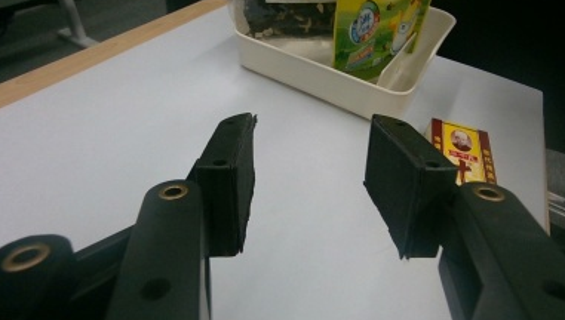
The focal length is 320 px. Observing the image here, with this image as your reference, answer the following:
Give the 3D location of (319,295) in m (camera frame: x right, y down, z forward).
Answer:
(0.026, 0.094, 0.223)

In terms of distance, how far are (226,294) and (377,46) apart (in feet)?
0.948

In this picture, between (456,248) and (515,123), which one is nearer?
(456,248)

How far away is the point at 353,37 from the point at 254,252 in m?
0.230

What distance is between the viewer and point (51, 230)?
23.9 centimetres

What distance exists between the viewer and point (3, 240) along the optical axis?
0.230 meters

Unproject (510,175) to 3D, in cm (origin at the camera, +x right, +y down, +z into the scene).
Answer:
(23.6, 1.6, 32.4)

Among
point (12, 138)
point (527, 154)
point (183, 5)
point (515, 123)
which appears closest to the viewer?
point (12, 138)

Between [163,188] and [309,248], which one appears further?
[309,248]

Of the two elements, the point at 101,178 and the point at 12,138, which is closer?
the point at 101,178

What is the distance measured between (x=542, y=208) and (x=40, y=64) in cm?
187.5

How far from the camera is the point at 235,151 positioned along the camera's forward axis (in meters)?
0.086

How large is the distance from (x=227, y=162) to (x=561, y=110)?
1.017 metres

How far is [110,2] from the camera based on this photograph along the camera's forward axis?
2010 millimetres

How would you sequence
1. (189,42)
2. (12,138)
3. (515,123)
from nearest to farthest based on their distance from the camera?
1. (12,138)
2. (515,123)
3. (189,42)

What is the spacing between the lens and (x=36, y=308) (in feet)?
0.166

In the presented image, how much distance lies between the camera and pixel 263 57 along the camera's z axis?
37.7 cm

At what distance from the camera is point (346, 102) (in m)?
0.356

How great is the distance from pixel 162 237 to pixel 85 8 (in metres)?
2.364

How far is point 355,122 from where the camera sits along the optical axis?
36.0 centimetres

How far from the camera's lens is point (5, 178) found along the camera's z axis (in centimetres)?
26.7

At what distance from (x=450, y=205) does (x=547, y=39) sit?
2.857ft

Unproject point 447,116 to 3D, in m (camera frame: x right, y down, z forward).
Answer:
(0.201, -0.053, 0.385)
